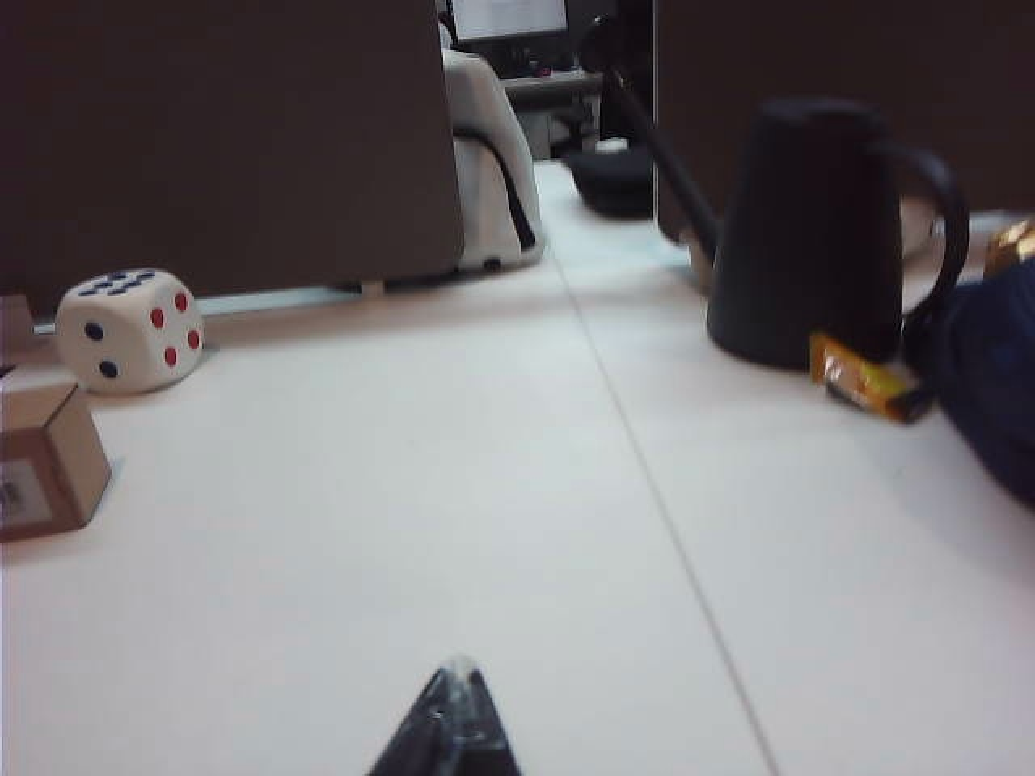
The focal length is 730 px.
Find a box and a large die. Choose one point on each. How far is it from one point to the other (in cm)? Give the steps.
Box: at (49, 458), depth: about 41.3 cm
Large die: at (131, 328), depth: about 57.2 cm
Offset in the image plane: about 9.3 cm
Depth offset = 57.2 - 41.3 = 15.9 cm
Straight-line distance = sqrt(offset in the image plane^2 + depth offset^2) = sqrt(9.3^2 + 15.9^2) = 18.4 cm
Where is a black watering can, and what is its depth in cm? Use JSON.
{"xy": [812, 231], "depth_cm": 51.3}
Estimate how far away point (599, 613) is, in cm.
34.1
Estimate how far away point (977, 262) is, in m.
0.730
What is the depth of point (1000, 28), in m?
0.670
